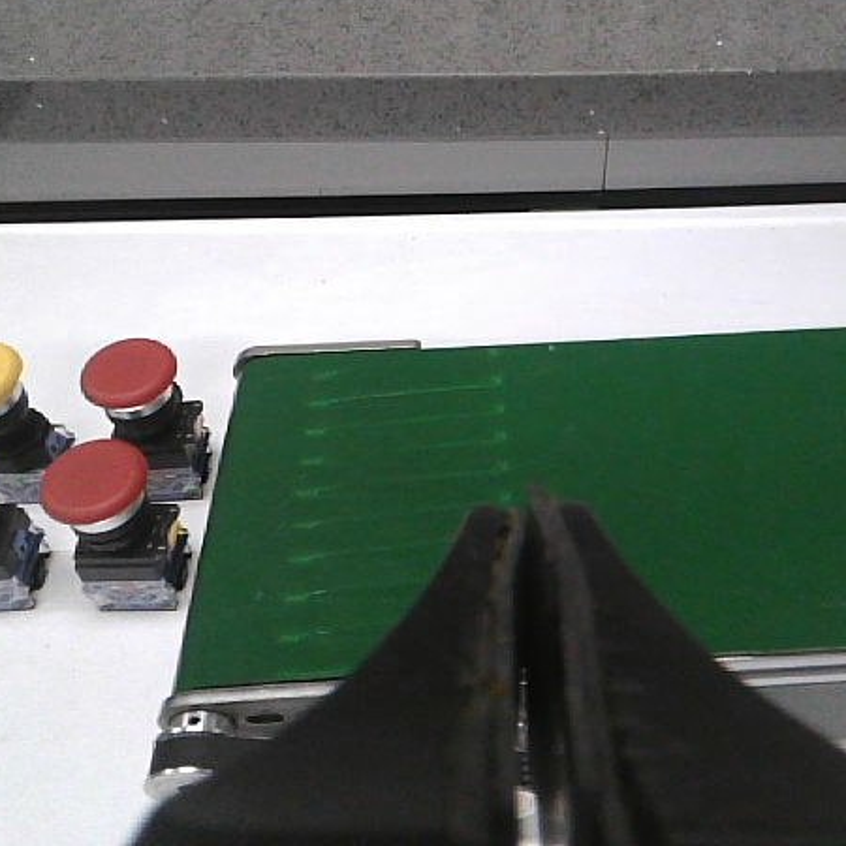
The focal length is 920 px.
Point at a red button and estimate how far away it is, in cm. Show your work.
Position in the image: (132, 371)
Edge pixels: (81, 374), (175, 374)
Size in pixels = 175 - 81 = 94 px
Actual size: about 3.7 cm
Depth = focal length * actual size / size in pixels = 920 * 3.7 / 94 = 36.2 cm
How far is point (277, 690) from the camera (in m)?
0.291
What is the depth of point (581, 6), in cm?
56.8
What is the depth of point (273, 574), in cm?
32.1
